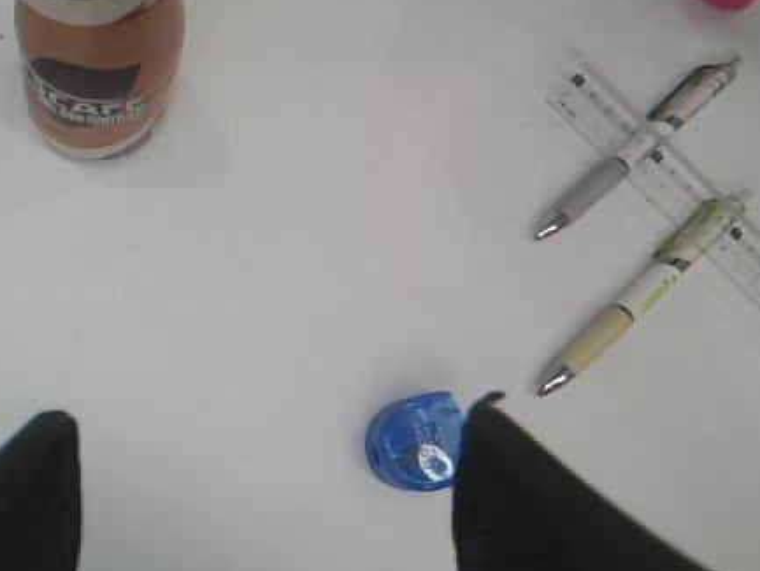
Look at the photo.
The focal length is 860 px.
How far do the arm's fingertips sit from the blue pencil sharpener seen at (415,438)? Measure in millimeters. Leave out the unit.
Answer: 232
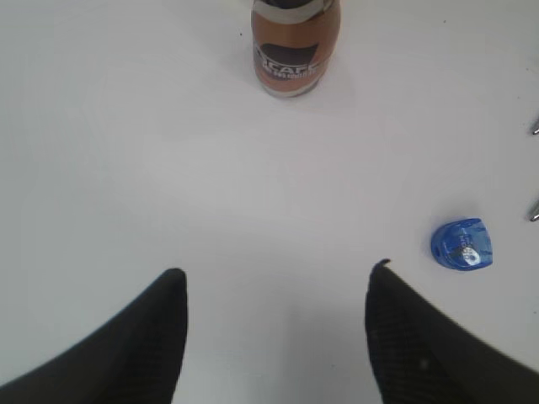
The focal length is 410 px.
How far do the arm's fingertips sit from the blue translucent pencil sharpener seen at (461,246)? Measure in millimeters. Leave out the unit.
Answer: 229
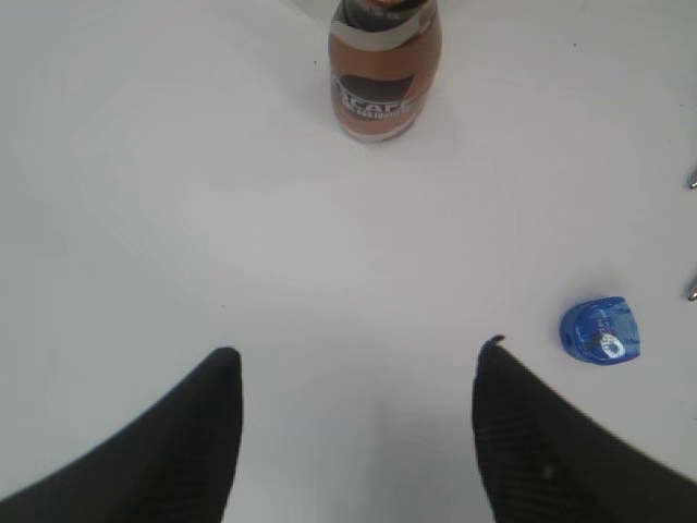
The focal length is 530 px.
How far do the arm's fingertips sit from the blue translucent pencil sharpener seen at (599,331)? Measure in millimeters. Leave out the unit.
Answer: 233
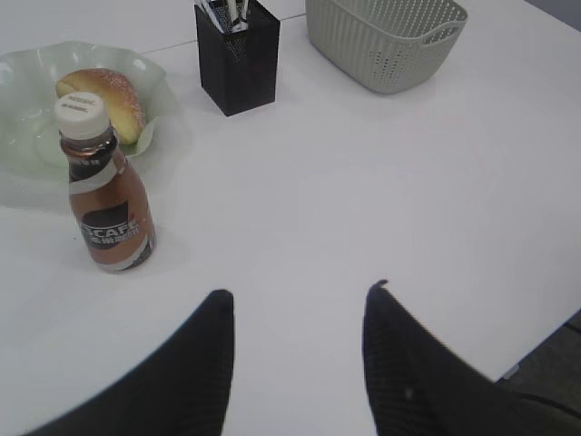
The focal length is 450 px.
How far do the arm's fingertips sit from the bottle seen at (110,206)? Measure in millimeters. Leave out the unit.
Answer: 264
